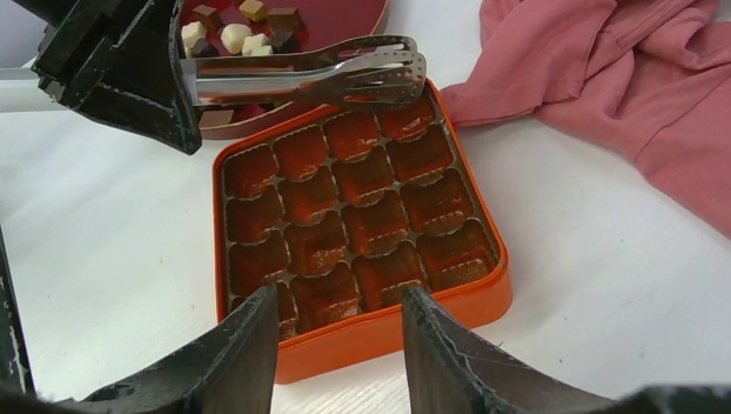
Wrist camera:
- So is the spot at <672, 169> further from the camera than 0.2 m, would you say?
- yes
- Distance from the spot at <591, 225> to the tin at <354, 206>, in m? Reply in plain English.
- The spot at <591, 225> lies at a distance from the tin at <354, 206> of about 0.160 m.
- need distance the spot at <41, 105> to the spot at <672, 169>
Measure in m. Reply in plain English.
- Measured point to point, the spot at <41, 105> and the spot at <672, 169> are 0.389 m apart.
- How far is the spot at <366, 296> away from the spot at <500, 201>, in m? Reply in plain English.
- A string stretched from the spot at <366, 296> to the spot at <500, 201> would measure 0.124 m.
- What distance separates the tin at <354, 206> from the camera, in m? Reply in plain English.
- In camera coordinates, the tin at <354, 206> has a depth of 0.357 m.
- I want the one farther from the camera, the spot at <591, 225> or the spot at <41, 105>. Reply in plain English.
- Between the spot at <591, 225> and the spot at <41, 105>, the more distant from the lens is the spot at <591, 225>.
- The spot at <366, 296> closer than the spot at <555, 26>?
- yes
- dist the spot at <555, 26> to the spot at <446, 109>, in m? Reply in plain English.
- In the real scene, the spot at <555, 26> and the spot at <446, 109> are separated by 0.109 m, point to point.
